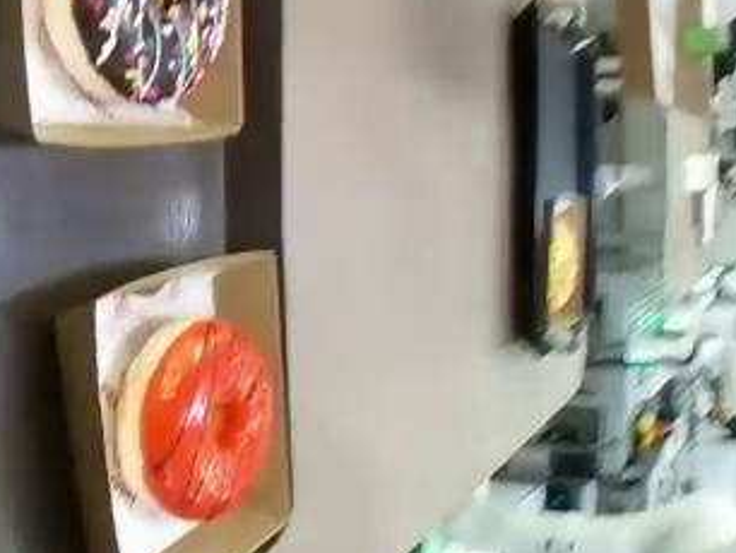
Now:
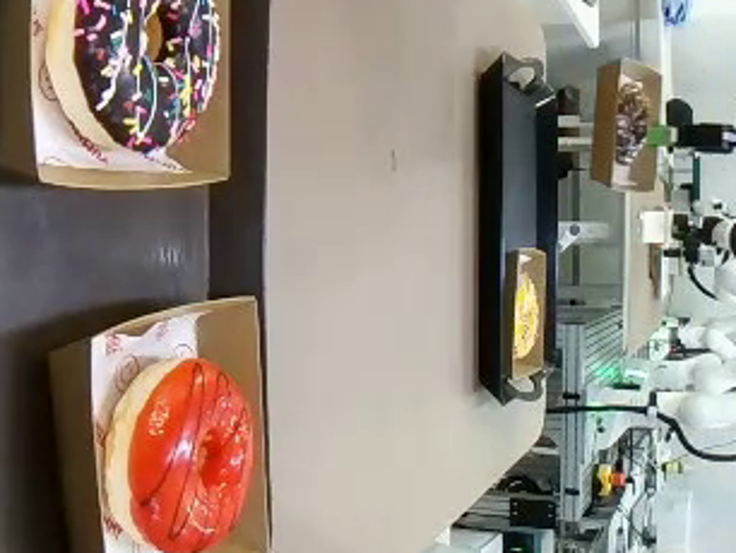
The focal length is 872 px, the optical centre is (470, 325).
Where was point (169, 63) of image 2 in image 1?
[174, 12]
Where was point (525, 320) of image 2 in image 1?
[562, 270]
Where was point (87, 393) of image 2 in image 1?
[94, 356]
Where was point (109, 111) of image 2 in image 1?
[110, 65]
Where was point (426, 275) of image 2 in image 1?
[459, 226]
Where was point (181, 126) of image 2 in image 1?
[189, 76]
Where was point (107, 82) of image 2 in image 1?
[106, 35]
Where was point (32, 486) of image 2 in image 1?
[39, 455]
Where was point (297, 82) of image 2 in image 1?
[317, 31]
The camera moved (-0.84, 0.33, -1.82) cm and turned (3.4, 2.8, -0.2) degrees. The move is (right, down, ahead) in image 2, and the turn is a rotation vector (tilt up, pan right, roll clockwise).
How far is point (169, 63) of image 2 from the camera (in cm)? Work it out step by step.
Match in image 1: (174, 12)
Lens distortion: too large to triangulate
Depth by eye ≈ 34.2 cm
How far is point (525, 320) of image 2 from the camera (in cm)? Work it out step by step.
Match in image 1: (562, 270)
Lens distortion: small
With the camera's turn undone = (562, 270) rotated by (-3.4, -2.8, 0.2) degrees = (519, 322)
Parallax in x = 519 − 525 = -6 px, too small to triangulate
Depth by eye ≈ 97.0 cm
